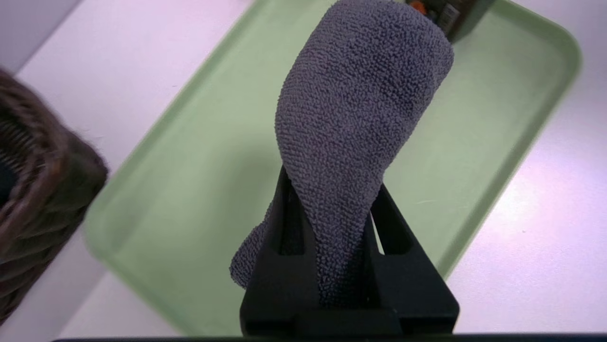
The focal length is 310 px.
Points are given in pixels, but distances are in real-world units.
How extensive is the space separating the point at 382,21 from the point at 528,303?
24.2 cm

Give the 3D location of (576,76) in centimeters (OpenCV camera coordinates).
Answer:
(22.6, -8.0, 25.0)

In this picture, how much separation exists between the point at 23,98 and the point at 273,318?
214mm

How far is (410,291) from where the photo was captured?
0.07 metres

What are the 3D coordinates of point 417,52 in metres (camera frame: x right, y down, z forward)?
(0.035, -0.037, 0.094)

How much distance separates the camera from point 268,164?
26.4 centimetres

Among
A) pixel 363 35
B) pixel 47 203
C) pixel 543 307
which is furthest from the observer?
pixel 543 307

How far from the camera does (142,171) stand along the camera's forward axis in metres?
0.27

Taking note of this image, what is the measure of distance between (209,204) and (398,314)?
0.729ft

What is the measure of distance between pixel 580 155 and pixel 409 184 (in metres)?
0.14

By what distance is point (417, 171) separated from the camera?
0.820ft

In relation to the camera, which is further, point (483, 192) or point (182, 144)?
point (182, 144)

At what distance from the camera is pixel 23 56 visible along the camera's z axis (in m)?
0.30

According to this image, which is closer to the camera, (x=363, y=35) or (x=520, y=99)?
(x=363, y=35)

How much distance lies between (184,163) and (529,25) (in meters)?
0.32

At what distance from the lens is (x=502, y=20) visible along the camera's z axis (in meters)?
0.27

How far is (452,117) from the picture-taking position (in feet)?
0.84

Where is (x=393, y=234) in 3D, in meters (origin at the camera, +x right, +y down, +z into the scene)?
(0.028, 0.019, 0.093)

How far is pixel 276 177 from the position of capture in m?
0.26

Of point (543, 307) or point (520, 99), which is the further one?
point (520, 99)

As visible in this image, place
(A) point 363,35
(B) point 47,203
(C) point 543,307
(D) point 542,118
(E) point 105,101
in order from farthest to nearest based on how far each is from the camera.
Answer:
(E) point 105,101 > (D) point 542,118 > (C) point 543,307 > (B) point 47,203 > (A) point 363,35

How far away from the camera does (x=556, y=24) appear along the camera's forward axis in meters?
0.25

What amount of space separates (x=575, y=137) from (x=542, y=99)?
3.9cm
